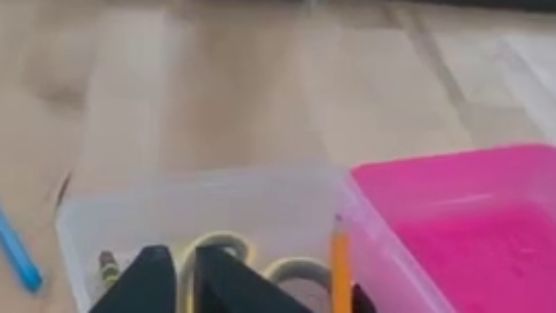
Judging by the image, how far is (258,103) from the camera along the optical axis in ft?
1.425

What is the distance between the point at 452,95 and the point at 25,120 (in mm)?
284

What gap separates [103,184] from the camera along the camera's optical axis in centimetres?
34.2

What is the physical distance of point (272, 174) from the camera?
317mm

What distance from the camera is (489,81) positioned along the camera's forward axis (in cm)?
51.5

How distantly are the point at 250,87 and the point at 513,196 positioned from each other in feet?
0.550

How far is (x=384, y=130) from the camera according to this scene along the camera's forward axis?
435mm

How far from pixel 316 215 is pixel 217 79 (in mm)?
160

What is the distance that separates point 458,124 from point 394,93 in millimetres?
46

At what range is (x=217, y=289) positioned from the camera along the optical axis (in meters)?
0.091

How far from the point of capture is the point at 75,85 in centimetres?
41.4

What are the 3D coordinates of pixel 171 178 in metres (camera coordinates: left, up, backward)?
(0.057, -0.011, -0.356)

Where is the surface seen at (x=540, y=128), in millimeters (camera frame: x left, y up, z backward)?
(-160, 17, -471)

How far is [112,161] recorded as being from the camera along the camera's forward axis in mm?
358

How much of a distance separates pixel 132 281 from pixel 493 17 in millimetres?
576

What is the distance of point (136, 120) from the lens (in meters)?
0.394

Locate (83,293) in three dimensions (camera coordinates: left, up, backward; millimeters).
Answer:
(76, -54, -255)

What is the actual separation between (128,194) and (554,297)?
0.652 ft
